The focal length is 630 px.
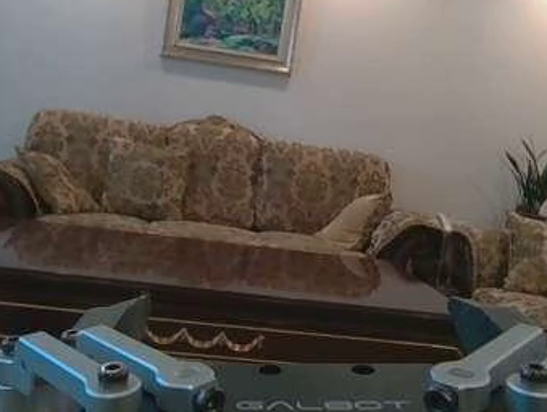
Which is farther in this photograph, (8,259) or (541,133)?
(541,133)

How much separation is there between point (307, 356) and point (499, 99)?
2790mm

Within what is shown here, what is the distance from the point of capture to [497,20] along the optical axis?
3986 mm

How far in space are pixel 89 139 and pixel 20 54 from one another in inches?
29.15

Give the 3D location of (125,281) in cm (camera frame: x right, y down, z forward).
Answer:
(-41.0, 20.8, 176.4)

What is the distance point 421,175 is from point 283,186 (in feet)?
3.28

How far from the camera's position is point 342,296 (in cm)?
192.8

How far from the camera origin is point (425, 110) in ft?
13.10

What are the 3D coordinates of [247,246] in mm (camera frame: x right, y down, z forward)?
(-106, 162, 2613)

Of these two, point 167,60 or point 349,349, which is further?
point 167,60

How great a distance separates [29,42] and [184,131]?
1080 mm

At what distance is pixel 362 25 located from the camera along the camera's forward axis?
388.7 centimetres

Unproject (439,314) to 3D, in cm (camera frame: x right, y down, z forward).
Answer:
(48.9, 31.7, 188.9)

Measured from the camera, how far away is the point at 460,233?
2.91 metres

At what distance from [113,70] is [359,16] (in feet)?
5.06

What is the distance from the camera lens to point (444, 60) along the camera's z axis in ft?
13.03

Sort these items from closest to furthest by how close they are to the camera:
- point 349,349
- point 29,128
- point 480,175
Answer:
point 349,349, point 29,128, point 480,175

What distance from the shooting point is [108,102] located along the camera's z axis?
12.326 feet

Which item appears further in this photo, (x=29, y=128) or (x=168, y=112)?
(x=168, y=112)

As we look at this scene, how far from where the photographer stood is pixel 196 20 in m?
3.76

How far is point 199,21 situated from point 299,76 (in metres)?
0.69

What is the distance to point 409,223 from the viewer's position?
9.995 ft

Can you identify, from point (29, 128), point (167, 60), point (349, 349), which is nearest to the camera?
point (349, 349)
